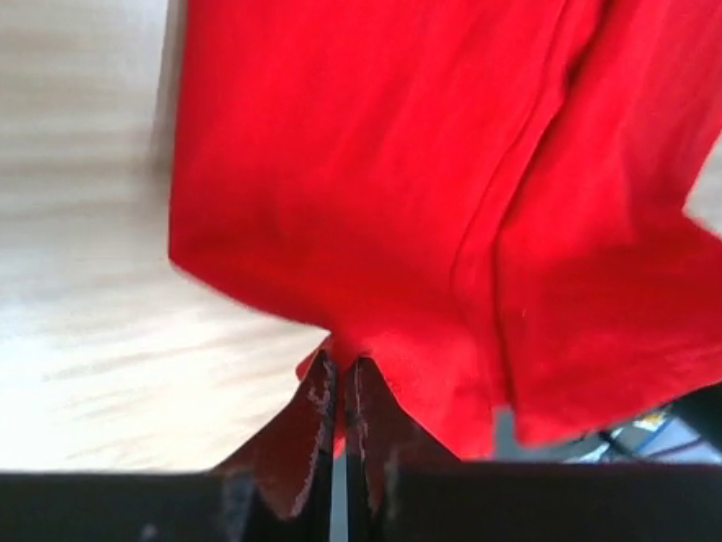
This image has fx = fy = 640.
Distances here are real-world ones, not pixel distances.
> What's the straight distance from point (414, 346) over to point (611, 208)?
About 11.1 centimeters.
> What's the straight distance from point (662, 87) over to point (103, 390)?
About 22.0 centimeters.
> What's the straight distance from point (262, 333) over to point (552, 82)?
About 12.2 centimeters.
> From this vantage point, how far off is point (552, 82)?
About 20.4 centimeters.
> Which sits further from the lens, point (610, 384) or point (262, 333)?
Point (610, 384).
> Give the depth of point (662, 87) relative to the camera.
About 23.9 centimeters.
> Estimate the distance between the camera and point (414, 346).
About 19.7 centimeters.
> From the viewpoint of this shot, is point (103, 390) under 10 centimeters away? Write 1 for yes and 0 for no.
0
